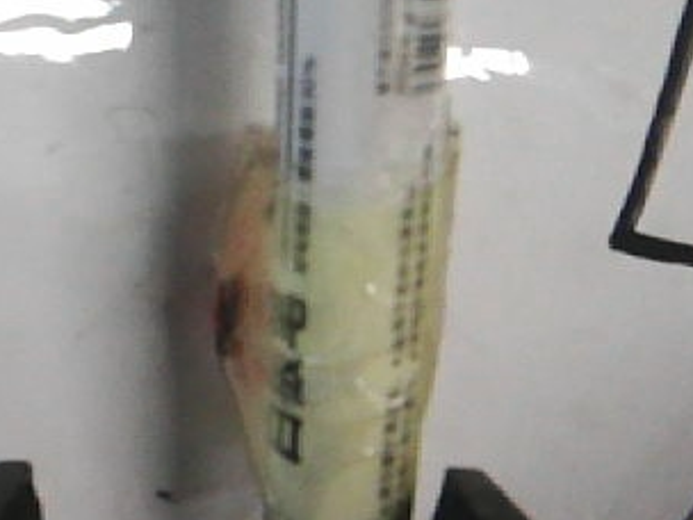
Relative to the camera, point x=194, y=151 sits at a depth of 4.8 in.
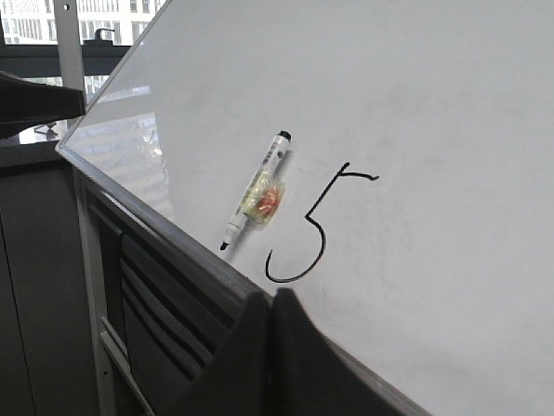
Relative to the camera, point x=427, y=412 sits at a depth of 10.9 in.
